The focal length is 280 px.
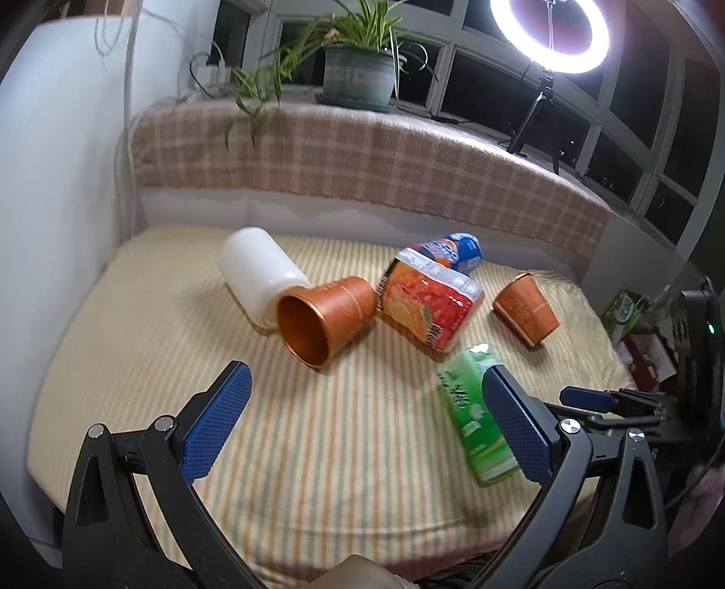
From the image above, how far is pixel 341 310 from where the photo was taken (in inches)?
9.34

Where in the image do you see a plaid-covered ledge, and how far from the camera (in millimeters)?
(362, 159), 365 millimeters

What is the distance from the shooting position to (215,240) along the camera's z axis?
375mm

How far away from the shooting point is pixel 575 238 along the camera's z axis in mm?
450

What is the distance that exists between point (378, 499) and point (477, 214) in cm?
41.8

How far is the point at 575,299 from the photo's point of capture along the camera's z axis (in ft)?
1.390

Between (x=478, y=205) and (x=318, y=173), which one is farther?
(x=478, y=205)

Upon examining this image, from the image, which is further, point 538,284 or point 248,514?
point 538,284

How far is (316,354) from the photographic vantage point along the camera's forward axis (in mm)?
259

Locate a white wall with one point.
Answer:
(58, 180)

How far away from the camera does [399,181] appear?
0.387 m

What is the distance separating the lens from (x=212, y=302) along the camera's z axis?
283 mm

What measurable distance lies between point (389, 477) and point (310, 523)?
7.3 cm

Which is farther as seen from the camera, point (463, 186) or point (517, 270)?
point (517, 270)

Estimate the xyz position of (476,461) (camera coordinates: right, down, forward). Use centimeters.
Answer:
(9.3, 14.3, 18.4)

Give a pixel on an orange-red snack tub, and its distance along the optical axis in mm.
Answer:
(427, 301), 257 mm

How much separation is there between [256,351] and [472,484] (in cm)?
23.5

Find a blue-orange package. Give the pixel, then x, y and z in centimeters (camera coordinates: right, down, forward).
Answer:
(456, 249), at (12.2, -5.1, 35.6)

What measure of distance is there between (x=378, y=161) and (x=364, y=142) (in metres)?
0.036

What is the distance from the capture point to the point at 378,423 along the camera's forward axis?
221mm

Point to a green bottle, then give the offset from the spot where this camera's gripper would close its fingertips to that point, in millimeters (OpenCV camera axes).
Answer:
(475, 417), offset (92, 73, 69)

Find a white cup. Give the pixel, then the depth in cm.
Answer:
(259,276), 24.5 cm

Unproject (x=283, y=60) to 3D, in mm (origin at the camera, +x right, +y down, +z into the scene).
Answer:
(-106, -297, 264)
